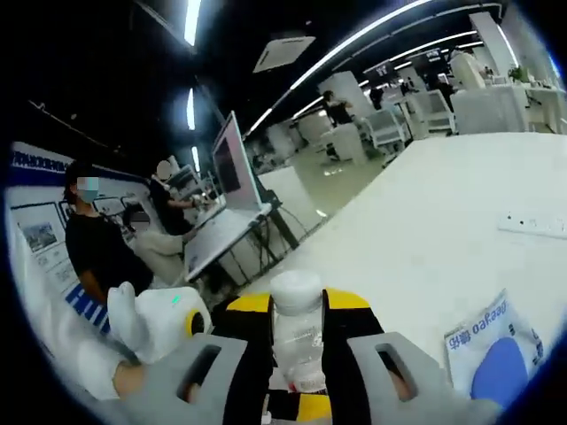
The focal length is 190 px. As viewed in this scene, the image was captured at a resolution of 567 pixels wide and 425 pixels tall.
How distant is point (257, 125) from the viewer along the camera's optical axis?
485.4 cm

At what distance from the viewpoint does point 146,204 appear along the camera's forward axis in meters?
3.345

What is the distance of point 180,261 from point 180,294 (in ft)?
4.956

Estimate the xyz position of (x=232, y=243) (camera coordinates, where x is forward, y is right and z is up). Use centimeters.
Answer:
(38.1, -13.0, -7.9)

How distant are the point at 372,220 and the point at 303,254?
0.636ft

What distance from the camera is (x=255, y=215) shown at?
0.413m

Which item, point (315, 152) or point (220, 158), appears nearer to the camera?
point (220, 158)

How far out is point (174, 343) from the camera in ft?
0.266

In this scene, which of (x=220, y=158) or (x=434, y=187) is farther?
(x=220, y=158)

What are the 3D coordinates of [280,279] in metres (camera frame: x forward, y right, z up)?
(0.110, -0.008, -0.045)

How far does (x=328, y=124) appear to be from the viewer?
4.650 meters

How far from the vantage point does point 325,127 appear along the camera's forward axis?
4699 millimetres

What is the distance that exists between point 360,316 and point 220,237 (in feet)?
1.367

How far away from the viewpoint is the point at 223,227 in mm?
488

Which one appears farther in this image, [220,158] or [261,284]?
[220,158]

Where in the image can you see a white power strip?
(537, 223)

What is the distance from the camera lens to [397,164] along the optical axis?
648 millimetres

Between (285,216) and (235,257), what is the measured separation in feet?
2.178
